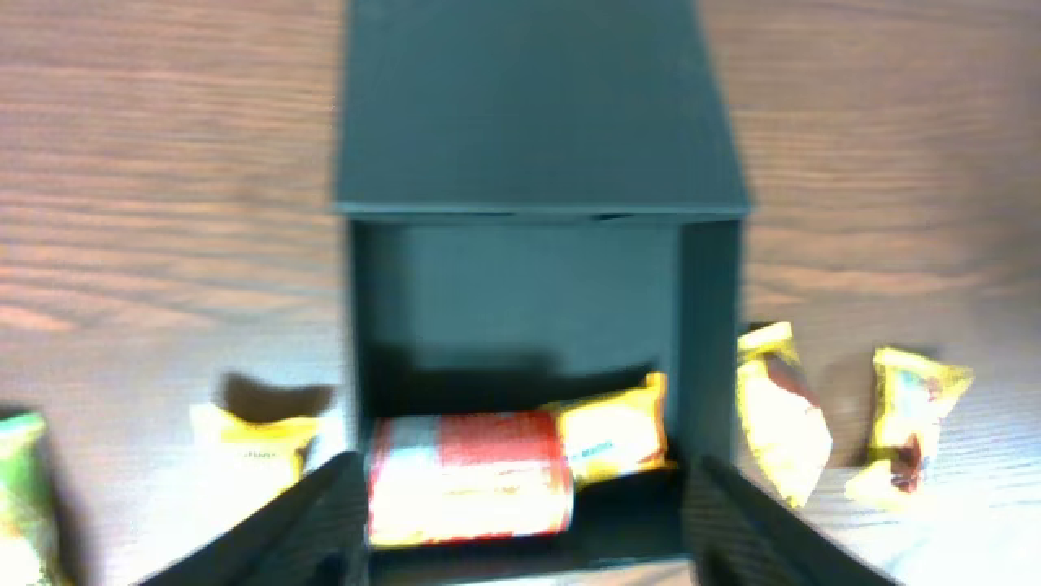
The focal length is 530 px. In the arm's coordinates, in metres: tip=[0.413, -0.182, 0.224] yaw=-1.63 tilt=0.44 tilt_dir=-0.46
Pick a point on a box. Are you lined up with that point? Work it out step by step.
Box: pixel (544, 201)
Spot straight below the gripper: (452, 329)
Gap right in the image: about 0.036 m
Gap up in the image: about 0.068 m
Image right, in the arm's axes = (cos(yaw), sin(yaw)) = (cos(-1.63), sin(-1.63)) = (-0.059, -0.998)
Image up, in the arm's axes = (-sin(yaw), cos(yaw)) = (0.998, -0.059)
Move = gap right * image right + gap up * image up = 0.036 * (-0.059, -0.998) + 0.068 * (0.998, -0.059) = (0.066, -0.040) m
Goal = tip + move = (0.413, -0.182) + (0.066, -0.040) = (0.479, -0.222) m
Length of the move = sqrt(0.066^2 + (-0.040)^2) = 0.077 m
Lined up (within 0.02 m)? 0.077 >= 0.02, so no
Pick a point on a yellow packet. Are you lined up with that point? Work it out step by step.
Yellow packet: pixel (609, 424)
Spot straight below the gripper: (452, 329)
Gap right in the image: about 0.090 m
Gap up in the image: about -0.054 m
Image right, in the arm's axes = (cos(yaw), sin(yaw)) = (cos(-1.63), sin(-1.63)) = (-0.059, -0.998)
Image up, in the arm's axes = (-sin(yaw), cos(yaw)) = (0.998, -0.059)
Move = gap right * image right + gap up * image up = 0.090 * (-0.059, -0.998) + (-0.054) * (0.998, -0.059) = (-0.059, -0.087) m
Goal = tip + move = (0.413, -0.182) + (-0.059, -0.087) = (0.354, -0.269) m
Length of the move = sqrt((-0.059)^2 + (-0.087)^2) = 0.105 m
Lined up (within 0.02 m)? 0.105 >= 0.02, so no
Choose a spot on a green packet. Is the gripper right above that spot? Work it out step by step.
Green packet: pixel (26, 511)
Spot straight below the gripper: (452, 329)
Gap right in the image: about -0.222 m
Gap up in the image: about -0.093 m
Image right, in the arm's axes = (cos(yaw), sin(yaw)) = (cos(-1.63), sin(-1.63)) = (-0.059, -0.998)
Image up, in the arm's axes = (-sin(yaw), cos(yaw)) = (0.998, -0.059)
Move = gap right * image right + gap up * image up = -0.222 * (-0.059, -0.998) + (-0.093) * (0.998, -0.059) = (-0.080, 0.227) m
Goal = tip + move = (0.413, -0.182) + (-0.080, 0.227) = (0.333, 0.045) m
Length of the move = sqrt((-0.080)^2 + 0.227^2) = 0.241 m
Lined up (within 0.02 m)? 0.241 >= 0.02, so no
